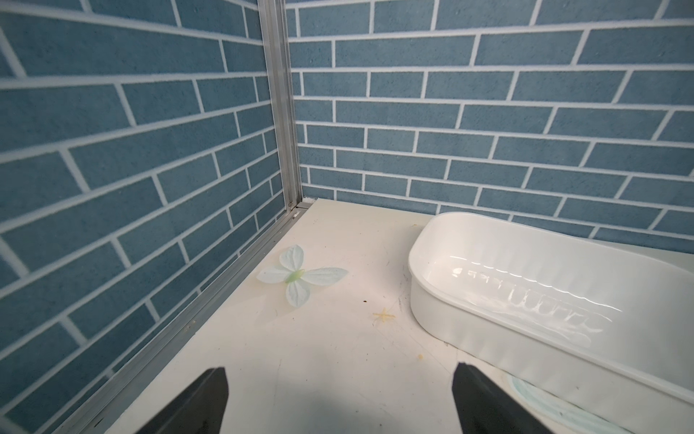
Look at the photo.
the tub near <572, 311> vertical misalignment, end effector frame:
down: 11.0 centimeters
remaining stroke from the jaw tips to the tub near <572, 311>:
14.5 centimeters
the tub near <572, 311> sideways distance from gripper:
right: 26.5 centimeters
